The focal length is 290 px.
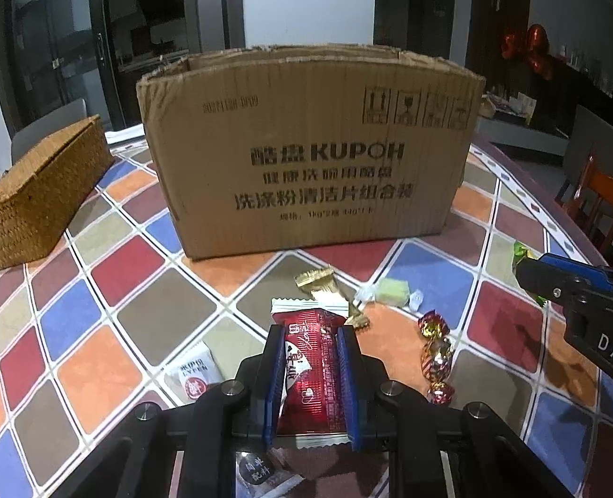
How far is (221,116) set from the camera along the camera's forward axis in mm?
153

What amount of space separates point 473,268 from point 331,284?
13.2 cm

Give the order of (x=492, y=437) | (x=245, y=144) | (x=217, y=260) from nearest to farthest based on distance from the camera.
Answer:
(x=492, y=437) → (x=245, y=144) → (x=217, y=260)

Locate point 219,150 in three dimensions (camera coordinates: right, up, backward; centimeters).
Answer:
(-5.4, 6.2, -16.9)

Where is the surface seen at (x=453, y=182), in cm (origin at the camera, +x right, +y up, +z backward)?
(11.9, 5.5, -21.0)

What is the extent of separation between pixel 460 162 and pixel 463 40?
8.415ft

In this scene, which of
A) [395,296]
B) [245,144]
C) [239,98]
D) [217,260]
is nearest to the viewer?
[239,98]

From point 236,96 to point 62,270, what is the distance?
262 millimetres

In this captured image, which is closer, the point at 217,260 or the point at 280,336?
the point at 280,336

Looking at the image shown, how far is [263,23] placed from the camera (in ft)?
3.260

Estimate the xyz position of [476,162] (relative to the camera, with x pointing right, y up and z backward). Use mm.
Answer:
(260, 135, -377)

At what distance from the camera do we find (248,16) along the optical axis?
956 mm

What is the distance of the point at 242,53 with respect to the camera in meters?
0.239

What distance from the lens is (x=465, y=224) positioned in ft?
0.884

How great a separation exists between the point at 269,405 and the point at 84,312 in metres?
0.226

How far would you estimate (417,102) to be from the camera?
160 mm

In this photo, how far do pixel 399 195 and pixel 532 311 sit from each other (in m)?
0.155

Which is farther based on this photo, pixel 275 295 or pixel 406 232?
pixel 406 232

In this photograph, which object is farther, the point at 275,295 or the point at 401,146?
the point at 275,295

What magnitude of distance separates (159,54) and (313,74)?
3.726 metres

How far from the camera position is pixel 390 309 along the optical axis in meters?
0.199

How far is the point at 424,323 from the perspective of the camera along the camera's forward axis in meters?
0.176

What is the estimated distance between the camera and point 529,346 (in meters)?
0.165
